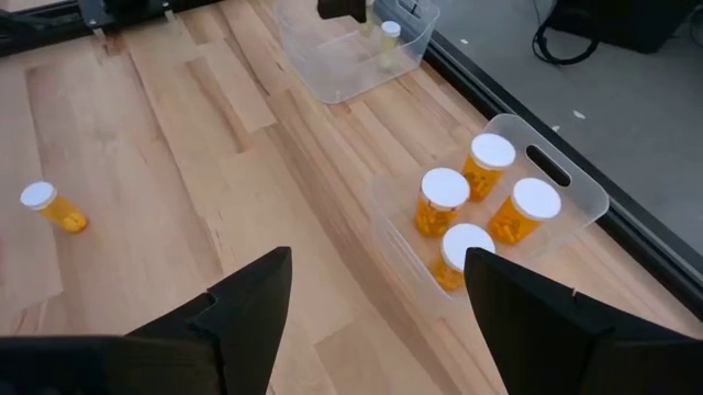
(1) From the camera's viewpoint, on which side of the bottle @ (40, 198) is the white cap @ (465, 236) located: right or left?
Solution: right
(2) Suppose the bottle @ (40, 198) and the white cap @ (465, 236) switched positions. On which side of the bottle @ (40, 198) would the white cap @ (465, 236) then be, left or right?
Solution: left
